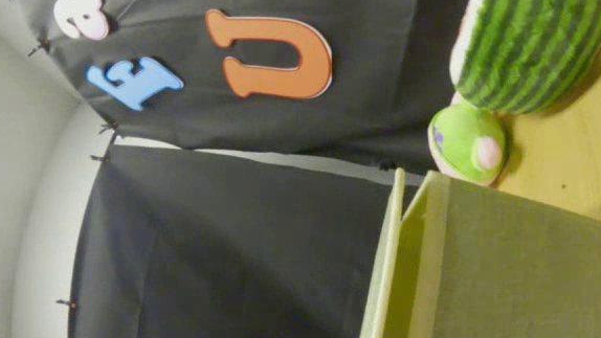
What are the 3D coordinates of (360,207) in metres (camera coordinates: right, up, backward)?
(0.182, -0.133, -1.009)

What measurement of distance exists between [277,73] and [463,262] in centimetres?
71.7

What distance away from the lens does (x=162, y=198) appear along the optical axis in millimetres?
1164

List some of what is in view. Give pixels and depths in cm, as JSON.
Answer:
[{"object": "small green plush", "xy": [469, 143], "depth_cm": 40.4}, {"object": "watermelon plush", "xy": [537, 23], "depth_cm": 22.0}, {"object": "storage box", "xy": [532, 321], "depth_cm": 10.9}]

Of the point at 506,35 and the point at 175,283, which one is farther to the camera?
the point at 175,283

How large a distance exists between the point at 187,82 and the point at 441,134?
0.69m

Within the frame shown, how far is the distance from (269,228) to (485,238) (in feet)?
3.12

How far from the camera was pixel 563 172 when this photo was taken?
0.28 metres

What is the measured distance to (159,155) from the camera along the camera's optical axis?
4.032 feet

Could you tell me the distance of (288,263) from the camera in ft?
3.26

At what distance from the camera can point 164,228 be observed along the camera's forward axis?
1.12 meters

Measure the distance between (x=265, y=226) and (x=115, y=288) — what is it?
658 millimetres

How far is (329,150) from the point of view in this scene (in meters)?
0.97

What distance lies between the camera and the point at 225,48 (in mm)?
727

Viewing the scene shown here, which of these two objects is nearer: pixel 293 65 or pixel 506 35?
pixel 506 35

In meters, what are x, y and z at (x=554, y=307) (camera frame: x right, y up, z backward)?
(0.118, -0.068, -0.111)

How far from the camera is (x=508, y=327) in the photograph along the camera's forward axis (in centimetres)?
10.9

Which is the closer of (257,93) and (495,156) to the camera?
(495,156)
